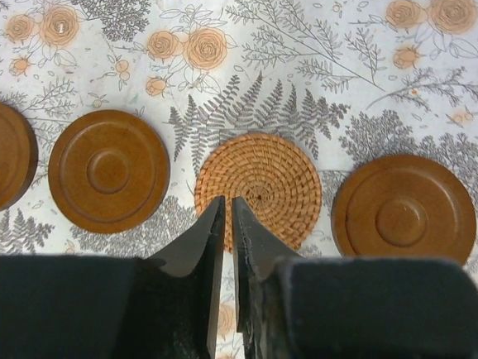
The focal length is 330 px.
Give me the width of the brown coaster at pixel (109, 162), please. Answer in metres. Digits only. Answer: 0.109
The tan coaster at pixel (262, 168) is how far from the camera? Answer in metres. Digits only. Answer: 0.275
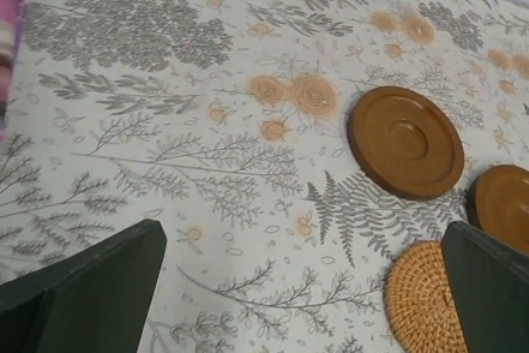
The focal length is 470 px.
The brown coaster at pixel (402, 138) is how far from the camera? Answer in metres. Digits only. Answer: 0.400
